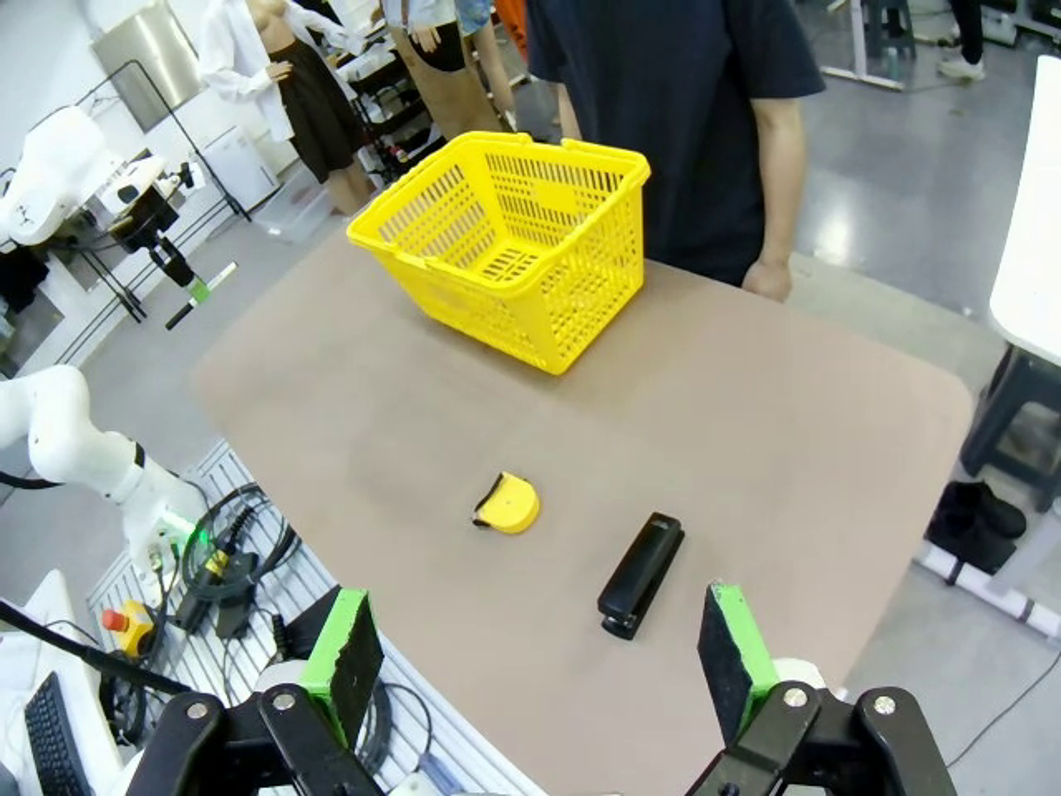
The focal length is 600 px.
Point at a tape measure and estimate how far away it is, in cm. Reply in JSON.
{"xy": [509, 503], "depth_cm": 62.3}
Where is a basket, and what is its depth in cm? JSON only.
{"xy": [506, 249], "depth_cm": 93.3}
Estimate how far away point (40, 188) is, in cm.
51.6
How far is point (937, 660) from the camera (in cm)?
106.5
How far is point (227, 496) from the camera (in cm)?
99.7
